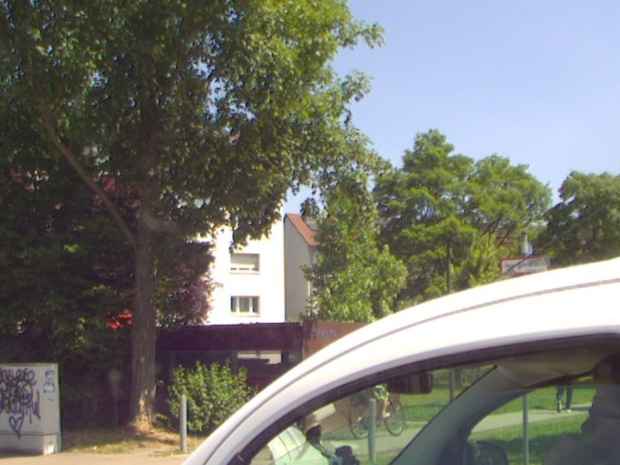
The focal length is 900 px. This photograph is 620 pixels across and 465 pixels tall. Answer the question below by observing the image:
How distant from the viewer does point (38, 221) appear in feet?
51.6

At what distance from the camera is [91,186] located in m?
15.9

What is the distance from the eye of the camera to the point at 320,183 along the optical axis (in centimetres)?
1936

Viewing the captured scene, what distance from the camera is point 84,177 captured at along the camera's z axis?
1567 centimetres

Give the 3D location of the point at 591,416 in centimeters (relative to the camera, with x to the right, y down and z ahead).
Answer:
(57, 36, 184)

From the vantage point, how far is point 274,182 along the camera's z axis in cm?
1661

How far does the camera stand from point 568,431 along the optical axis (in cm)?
184

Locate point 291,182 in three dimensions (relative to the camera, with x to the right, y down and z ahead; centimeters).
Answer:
(-38, -88, 1758)

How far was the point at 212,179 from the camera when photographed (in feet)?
52.7

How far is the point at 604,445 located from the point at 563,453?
0.12 meters

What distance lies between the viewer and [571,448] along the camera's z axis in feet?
6.09

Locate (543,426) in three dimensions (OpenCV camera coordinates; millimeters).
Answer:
(426, 343, 1651)

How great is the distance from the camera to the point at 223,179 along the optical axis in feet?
52.5

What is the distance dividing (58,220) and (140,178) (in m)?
1.94
